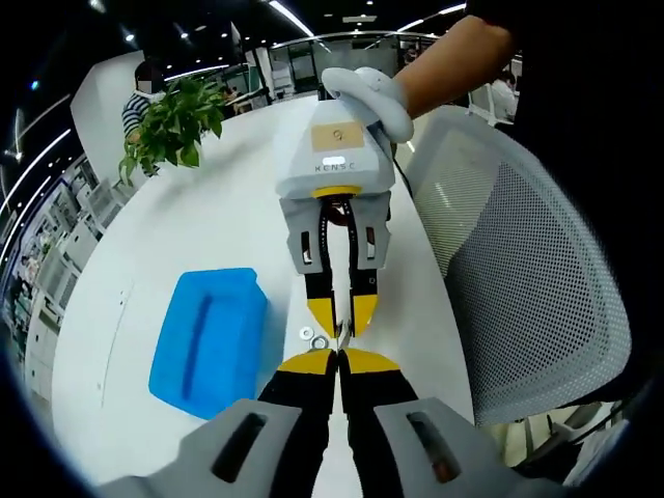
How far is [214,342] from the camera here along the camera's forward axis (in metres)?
0.224

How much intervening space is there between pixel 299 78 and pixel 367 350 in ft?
21.657

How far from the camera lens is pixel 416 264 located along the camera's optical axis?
265 mm

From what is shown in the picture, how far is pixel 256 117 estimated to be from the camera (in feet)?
3.700

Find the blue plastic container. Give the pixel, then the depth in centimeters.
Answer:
[208, 336], 23.1 centimeters

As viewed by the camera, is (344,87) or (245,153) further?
(245,153)

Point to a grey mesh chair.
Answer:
(519, 291)

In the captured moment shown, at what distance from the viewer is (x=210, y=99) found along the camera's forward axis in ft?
1.460

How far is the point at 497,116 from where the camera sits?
51.23 inches

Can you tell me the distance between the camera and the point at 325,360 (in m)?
0.097

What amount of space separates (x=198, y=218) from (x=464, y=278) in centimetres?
51.9

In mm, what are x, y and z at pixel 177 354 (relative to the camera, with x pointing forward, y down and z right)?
(195, 128, -196)

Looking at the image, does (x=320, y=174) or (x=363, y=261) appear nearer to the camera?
(x=320, y=174)

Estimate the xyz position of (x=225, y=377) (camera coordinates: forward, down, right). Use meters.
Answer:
(0.194, 0.143, -0.126)

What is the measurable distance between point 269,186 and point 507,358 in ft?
1.651

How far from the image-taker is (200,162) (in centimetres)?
71.8

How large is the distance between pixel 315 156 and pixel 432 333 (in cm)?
20.3

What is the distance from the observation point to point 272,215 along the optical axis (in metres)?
0.377

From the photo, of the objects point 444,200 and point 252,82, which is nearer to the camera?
point 444,200
